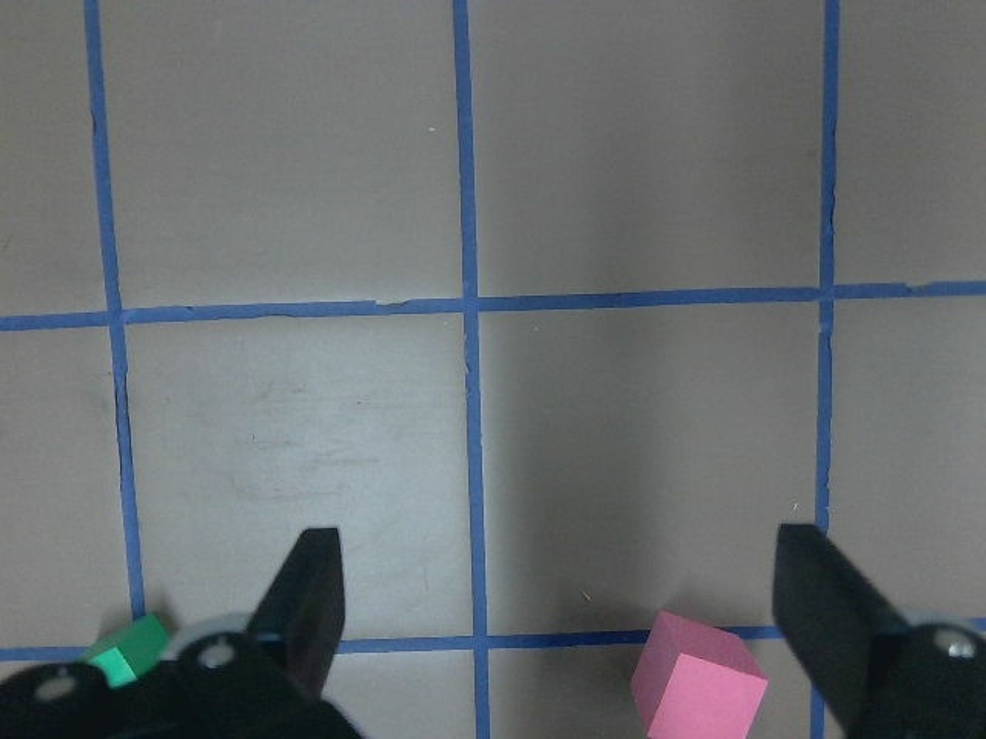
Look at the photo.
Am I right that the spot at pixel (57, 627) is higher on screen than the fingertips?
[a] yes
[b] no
b
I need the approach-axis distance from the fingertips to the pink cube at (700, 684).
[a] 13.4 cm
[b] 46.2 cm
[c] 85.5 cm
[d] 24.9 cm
d
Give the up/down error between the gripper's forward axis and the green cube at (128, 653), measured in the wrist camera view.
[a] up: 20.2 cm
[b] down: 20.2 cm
b
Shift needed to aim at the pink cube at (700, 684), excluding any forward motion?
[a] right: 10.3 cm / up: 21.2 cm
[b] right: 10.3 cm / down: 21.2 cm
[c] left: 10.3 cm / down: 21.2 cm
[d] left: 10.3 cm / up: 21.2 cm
b
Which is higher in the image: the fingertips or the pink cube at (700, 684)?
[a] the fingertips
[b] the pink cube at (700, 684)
a
